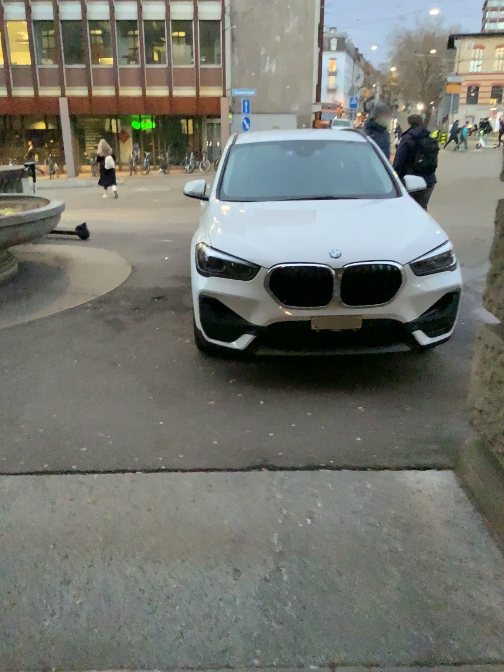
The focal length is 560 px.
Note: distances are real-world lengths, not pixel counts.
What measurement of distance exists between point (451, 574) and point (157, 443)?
1506 mm

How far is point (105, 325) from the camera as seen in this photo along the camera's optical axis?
184 inches

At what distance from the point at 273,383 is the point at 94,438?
1.18 meters

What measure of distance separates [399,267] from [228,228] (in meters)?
1.13

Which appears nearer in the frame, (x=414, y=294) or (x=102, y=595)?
(x=102, y=595)

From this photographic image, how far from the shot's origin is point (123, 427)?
3006mm

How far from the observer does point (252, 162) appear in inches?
186

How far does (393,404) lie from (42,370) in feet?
7.57

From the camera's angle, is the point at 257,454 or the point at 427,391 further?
the point at 427,391

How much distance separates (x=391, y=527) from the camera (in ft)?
7.25

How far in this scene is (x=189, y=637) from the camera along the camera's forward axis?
1712 mm

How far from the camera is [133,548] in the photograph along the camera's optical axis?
210 centimetres

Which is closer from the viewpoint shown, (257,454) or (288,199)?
(257,454)

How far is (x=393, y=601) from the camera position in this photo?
72.6 inches

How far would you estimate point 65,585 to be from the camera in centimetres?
191

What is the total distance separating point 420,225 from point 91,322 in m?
2.74

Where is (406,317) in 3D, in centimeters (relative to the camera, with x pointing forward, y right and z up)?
(338, 94, 7)

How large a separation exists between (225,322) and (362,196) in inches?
64.6

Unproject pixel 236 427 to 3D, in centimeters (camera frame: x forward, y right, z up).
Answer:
(302, -8, -54)

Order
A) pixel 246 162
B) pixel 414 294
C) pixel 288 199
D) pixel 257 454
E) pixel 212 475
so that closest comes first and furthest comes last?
pixel 212 475 → pixel 257 454 → pixel 414 294 → pixel 288 199 → pixel 246 162

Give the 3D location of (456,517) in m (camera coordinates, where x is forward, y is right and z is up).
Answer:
(2.26, 0.83, -0.76)

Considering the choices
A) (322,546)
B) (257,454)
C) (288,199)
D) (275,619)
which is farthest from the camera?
(288,199)

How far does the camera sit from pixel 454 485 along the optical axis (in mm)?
2465
